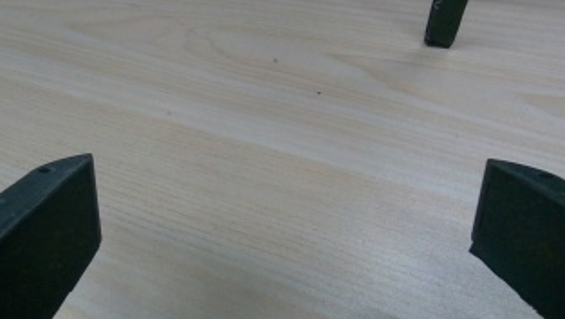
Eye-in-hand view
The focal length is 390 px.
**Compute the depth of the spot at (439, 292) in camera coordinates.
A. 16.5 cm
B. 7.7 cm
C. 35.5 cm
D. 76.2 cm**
A.

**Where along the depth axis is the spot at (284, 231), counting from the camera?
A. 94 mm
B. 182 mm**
B.

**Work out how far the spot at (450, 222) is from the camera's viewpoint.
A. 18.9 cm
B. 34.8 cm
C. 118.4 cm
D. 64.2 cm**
A.

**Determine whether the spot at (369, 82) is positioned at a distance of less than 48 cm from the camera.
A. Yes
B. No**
A.

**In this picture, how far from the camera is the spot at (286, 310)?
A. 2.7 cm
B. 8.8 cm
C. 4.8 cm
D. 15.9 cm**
D.

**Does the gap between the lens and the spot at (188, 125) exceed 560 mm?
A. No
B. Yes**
A.

